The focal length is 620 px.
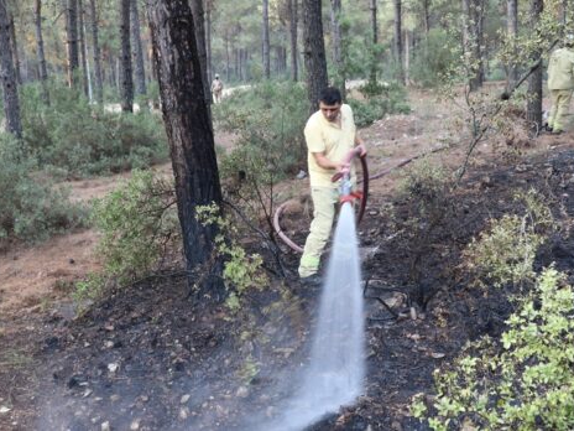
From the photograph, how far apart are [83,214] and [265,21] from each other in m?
21.5

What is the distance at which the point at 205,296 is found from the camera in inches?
199

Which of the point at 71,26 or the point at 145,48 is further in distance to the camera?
the point at 145,48

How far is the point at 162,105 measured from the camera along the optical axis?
4912mm

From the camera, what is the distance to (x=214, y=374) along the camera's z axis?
4.15m

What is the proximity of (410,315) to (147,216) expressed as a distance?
8.10ft

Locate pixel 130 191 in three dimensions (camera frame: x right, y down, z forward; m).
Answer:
(-1.39, -0.21, 5.41)

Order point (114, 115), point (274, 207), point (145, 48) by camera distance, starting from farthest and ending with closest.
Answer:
1. point (145, 48)
2. point (114, 115)
3. point (274, 207)

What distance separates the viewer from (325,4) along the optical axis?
33.9 m

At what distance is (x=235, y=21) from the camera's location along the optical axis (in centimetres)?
4575

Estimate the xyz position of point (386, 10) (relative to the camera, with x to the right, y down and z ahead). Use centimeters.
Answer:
(615, -1269, 3858)

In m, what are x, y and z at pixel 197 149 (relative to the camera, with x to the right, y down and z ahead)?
(-0.72, -0.53, 4.91)

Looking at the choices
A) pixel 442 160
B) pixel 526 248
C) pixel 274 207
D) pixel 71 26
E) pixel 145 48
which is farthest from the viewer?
pixel 145 48

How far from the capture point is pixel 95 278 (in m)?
5.16

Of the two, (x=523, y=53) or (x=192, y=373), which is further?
(x=523, y=53)

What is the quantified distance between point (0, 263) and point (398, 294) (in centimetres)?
493

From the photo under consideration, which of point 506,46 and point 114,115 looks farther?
point 114,115

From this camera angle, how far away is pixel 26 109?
13.1 m

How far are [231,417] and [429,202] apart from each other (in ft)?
8.12

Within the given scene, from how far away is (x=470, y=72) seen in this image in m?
5.46

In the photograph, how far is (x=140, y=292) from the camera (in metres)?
5.46

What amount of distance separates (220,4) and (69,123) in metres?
33.4

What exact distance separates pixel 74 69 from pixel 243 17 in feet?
105
